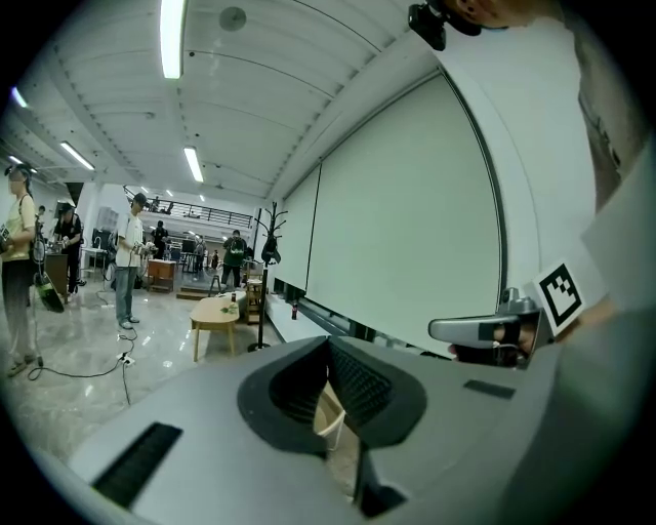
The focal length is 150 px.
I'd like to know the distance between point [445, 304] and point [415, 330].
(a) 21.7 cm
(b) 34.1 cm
a
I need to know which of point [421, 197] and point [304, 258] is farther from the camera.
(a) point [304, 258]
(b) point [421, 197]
a
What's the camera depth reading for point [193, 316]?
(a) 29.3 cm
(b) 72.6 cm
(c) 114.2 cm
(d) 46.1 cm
c
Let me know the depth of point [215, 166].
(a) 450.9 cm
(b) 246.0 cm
b
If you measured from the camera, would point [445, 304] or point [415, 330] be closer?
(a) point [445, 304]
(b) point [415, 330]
a
